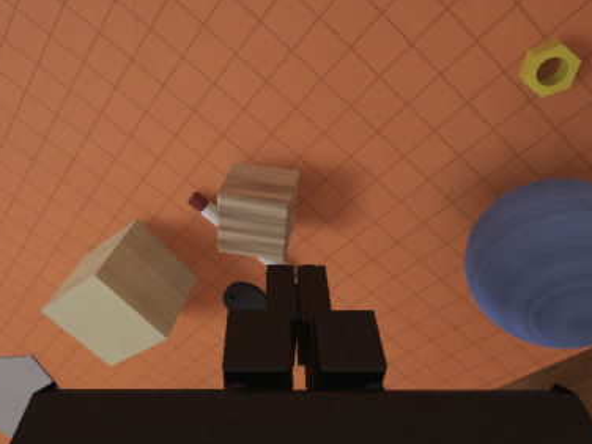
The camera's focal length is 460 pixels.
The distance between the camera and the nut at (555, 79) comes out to 17.9 cm.
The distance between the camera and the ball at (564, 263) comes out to 15.8 cm.
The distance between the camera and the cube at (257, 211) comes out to 19.8 cm.
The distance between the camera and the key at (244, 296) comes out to 26.6 cm.
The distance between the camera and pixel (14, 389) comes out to 36.7 cm.
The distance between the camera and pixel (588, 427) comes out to 10.2 cm.
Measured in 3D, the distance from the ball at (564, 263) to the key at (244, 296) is 16.4 cm.
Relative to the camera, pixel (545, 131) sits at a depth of 19.4 cm.
